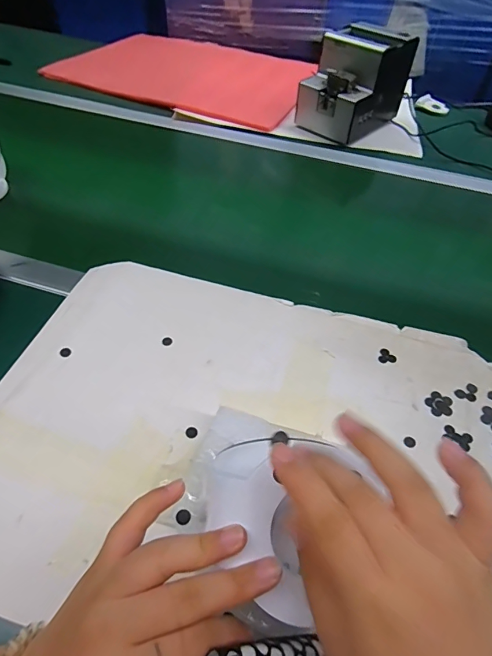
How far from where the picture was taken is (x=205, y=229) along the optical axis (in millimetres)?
1207

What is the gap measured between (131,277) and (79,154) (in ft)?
1.948

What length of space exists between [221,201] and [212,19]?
1.451ft

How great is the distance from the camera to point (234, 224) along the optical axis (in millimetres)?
1222

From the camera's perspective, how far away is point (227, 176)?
3.726ft

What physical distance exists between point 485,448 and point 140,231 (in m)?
0.993

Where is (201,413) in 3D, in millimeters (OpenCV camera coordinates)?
(-41, 80, 375)

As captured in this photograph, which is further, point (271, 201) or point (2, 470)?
point (271, 201)

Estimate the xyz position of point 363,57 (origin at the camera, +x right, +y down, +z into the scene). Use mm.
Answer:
(201, -464, 690)

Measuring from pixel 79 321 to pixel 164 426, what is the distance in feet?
0.528

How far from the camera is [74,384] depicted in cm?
38.7

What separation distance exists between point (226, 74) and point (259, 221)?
0.404 meters

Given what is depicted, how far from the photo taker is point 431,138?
0.765 meters

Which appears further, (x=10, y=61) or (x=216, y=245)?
(x=216, y=245)

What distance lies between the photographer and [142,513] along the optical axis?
213mm

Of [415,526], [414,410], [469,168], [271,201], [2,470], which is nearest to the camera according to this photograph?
[415,526]

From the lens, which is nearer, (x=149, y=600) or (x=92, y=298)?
(x=149, y=600)

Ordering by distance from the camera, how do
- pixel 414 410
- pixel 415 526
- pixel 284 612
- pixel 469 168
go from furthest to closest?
1. pixel 469 168
2. pixel 414 410
3. pixel 284 612
4. pixel 415 526

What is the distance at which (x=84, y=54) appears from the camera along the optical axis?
37.53 inches

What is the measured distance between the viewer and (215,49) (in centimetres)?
101.8

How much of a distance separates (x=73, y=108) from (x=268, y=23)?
21.84 inches

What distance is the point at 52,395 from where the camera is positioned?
37.7 centimetres

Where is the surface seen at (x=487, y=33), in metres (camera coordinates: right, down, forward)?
(0.539, -0.657, 0.896)
